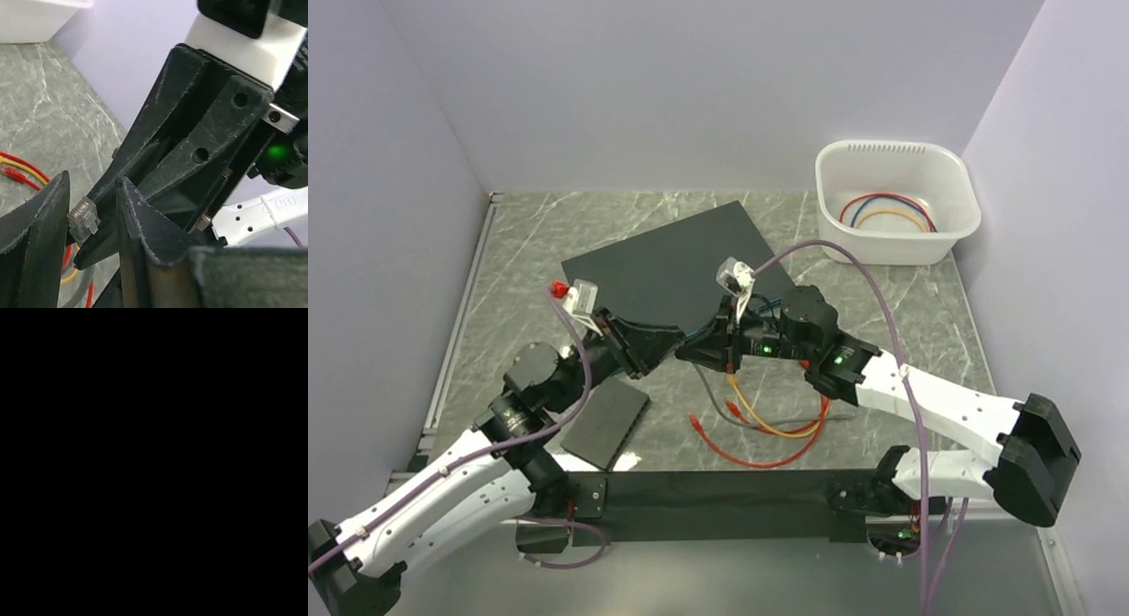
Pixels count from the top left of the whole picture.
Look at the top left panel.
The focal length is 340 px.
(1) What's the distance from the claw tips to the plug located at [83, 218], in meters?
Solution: 0.017 m
